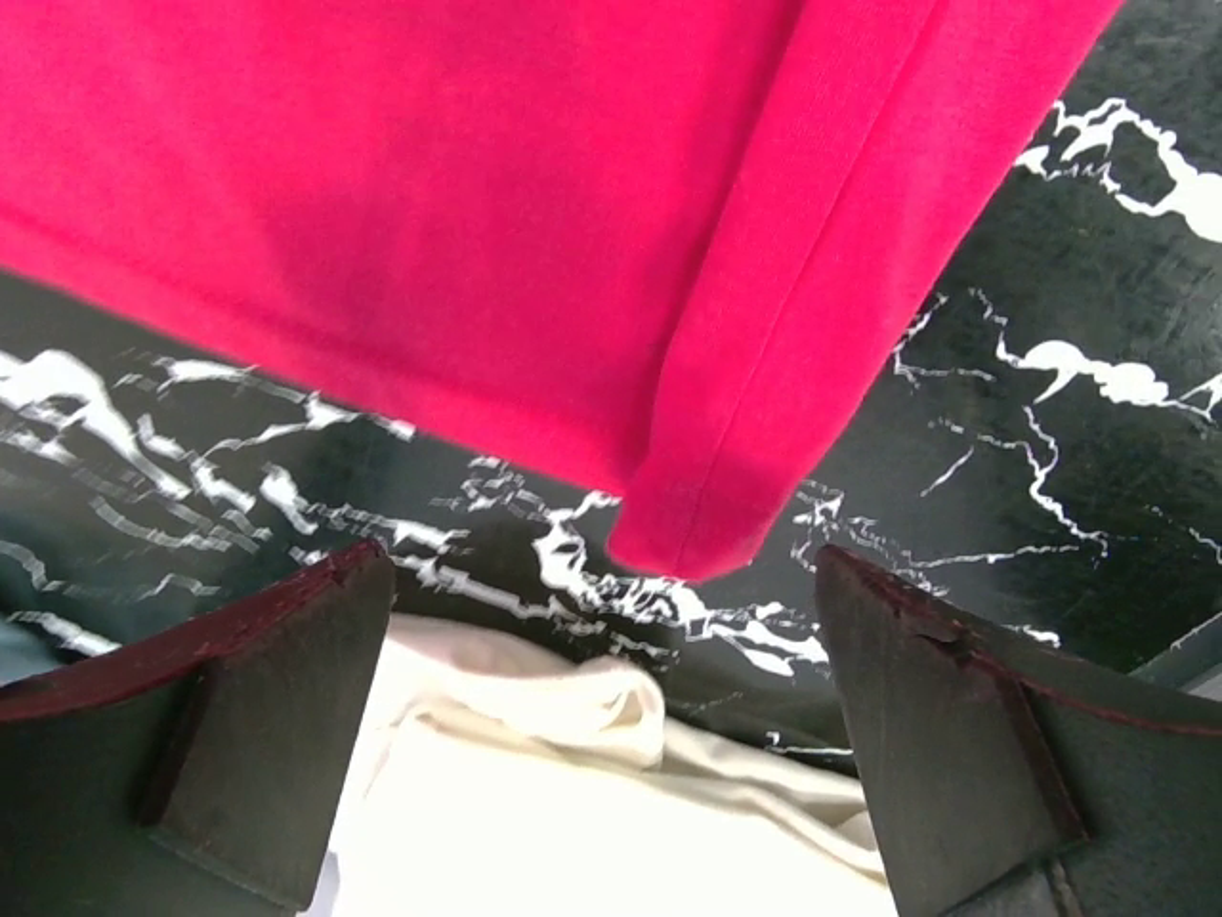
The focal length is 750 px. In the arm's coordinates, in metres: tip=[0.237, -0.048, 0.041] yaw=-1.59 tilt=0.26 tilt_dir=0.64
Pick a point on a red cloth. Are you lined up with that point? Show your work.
Red cloth: at (625, 243)
Going straight down, the gripper lands at: (626, 468)
Offset right in the image ~ -0.002 m
Offset up in the image ~ 0.055 m
Image right, in the arm's axes = (cos(yaw), sin(yaw)) = (cos(-1.59), sin(-1.59)) = (-0.019, -1.000)
Image up, in the arm's axes = (-sin(yaw), cos(yaw)) = (1.000, -0.019)
Move = offset right * image right + offset up * image up = -0.002 * (-0.019, -1.000) + 0.055 * (1.000, -0.019) = (0.055, 0.001) m
Goal = tip + move = (0.237, -0.048) + (0.055, 0.001) = (0.292, -0.047) m
Distance to move = sqrt(0.055**2 + 0.001**2) = 0.055 m
Lined up (within 0.02 m)? 0.055 >= 0.02, so no
